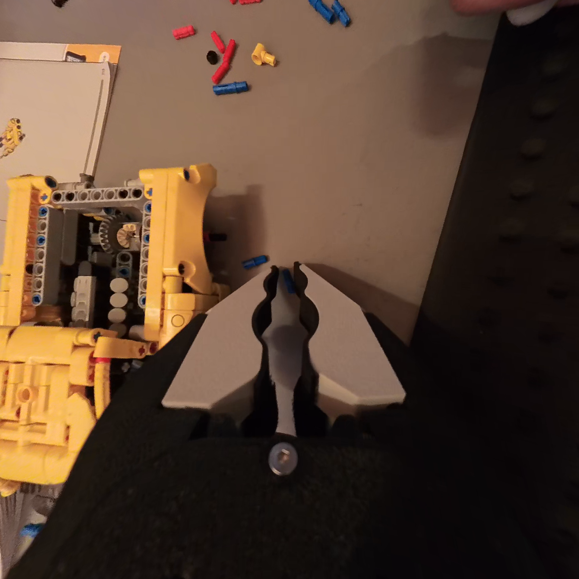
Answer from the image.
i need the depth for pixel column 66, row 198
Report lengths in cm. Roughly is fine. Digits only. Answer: 13
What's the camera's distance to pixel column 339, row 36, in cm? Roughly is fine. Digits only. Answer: 16
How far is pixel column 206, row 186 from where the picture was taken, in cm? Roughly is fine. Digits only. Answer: 13
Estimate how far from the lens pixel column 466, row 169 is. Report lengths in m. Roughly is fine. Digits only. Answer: 0.14
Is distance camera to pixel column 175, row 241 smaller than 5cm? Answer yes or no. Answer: no
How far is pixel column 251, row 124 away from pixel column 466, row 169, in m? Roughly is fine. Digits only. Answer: 0.14
